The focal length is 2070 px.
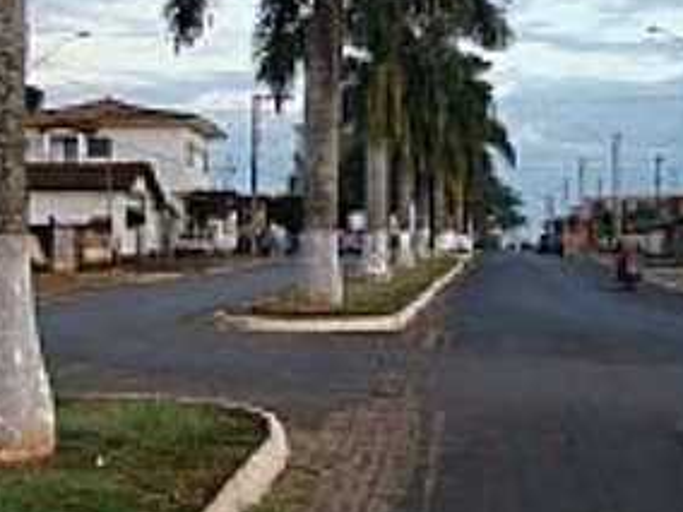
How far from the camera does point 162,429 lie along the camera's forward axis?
14668mm

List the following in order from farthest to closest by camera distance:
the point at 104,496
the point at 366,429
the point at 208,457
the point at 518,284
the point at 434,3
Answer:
the point at 518,284 > the point at 434,3 > the point at 366,429 > the point at 208,457 > the point at 104,496

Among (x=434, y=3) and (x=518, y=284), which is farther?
(x=518, y=284)

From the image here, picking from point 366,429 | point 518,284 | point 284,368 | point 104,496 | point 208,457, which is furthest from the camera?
point 518,284

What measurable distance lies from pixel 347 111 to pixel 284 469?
41483mm

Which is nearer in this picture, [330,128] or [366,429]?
[366,429]

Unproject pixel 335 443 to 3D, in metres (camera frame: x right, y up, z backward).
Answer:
(-0.05, -1.42, -15.75)

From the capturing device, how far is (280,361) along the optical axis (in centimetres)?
2437

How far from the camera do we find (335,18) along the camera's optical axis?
3410 centimetres

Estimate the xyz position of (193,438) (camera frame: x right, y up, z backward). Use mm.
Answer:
(-1012, -1252, -14242)

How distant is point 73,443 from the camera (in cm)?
1346

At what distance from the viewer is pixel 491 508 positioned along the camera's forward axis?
12.1m

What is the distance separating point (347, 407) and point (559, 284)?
4200 centimetres

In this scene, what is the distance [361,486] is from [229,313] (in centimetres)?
2224

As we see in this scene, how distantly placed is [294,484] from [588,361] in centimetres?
1223

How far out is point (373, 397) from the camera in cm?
1973

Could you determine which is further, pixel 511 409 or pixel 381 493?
pixel 511 409

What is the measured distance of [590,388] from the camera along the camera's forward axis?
20.9 metres

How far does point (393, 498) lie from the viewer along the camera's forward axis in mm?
12650

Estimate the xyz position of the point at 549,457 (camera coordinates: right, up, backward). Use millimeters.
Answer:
(1472, -1431, -14615)

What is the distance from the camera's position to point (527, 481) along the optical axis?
43.6 feet

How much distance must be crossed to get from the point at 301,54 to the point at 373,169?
16.4m

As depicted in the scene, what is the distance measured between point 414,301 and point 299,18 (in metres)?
7.51
